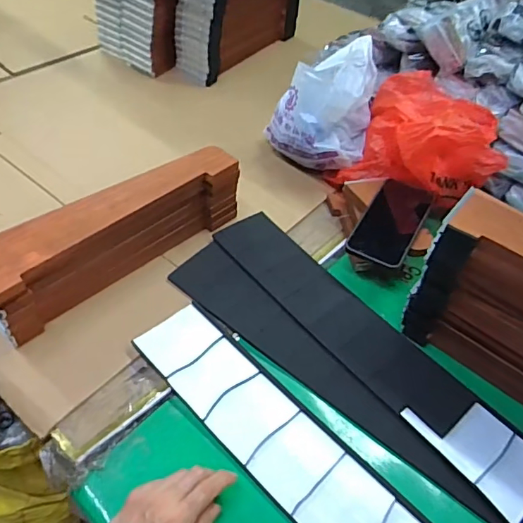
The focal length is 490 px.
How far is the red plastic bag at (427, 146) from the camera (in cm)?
74.9
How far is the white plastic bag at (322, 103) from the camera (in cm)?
76.9
